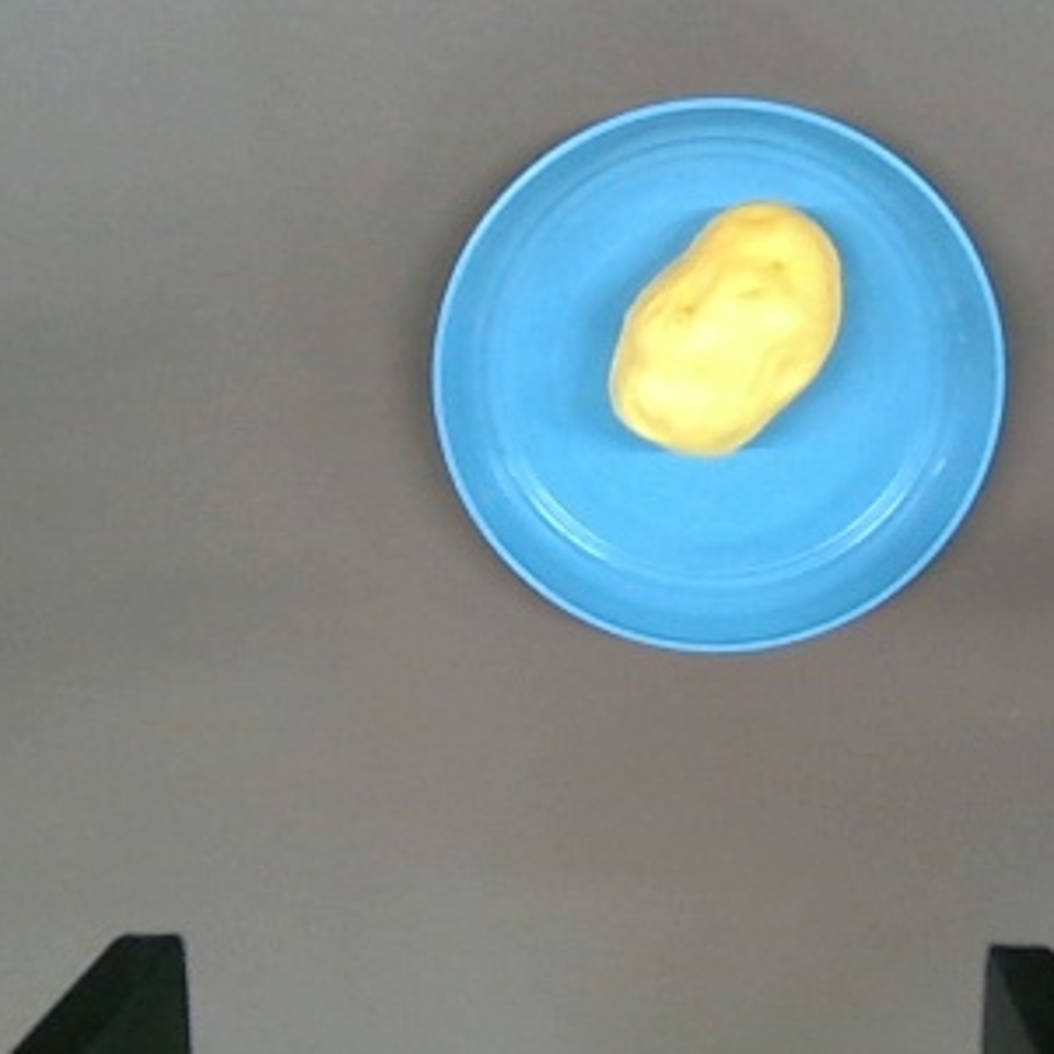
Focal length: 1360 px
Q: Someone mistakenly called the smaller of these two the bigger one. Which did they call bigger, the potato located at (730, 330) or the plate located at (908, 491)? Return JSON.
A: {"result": "the potato"}
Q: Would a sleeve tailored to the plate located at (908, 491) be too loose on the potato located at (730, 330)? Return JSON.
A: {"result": "yes"}
